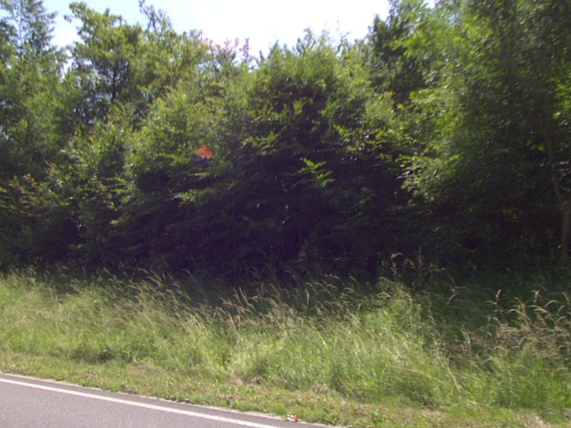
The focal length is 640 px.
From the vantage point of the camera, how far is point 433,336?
10.6m

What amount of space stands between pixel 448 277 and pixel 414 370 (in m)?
4.74

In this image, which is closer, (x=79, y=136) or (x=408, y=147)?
(x=408, y=147)

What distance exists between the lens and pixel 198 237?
16.8 meters

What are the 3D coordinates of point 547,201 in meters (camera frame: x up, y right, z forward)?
(0.19, 4.76, 12.99)

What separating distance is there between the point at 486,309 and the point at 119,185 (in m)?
8.93

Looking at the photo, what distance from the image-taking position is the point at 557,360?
7.37 m

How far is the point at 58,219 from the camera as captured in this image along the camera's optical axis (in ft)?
66.3

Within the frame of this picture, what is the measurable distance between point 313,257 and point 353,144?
8.00 ft

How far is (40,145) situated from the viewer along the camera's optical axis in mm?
24747

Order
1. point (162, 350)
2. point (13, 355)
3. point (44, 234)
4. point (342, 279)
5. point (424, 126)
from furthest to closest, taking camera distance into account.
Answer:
point (44, 234)
point (424, 126)
point (342, 279)
point (13, 355)
point (162, 350)

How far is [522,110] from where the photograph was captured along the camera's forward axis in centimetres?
1193

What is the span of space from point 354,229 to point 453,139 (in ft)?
9.89

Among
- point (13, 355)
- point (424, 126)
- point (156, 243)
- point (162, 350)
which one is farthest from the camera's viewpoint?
point (156, 243)

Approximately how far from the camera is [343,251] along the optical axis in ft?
45.8

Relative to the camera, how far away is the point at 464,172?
1268cm

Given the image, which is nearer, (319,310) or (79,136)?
(319,310)

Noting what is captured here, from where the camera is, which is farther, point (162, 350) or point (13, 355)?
point (13, 355)

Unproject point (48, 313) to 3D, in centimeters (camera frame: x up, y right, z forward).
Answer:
(-207, -510, 1316)

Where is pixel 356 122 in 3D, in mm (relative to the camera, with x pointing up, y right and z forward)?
(1903, 1461, 14409)

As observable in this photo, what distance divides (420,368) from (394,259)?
6.06m

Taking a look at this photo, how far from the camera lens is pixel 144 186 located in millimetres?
18389

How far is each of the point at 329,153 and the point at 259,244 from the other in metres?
2.51
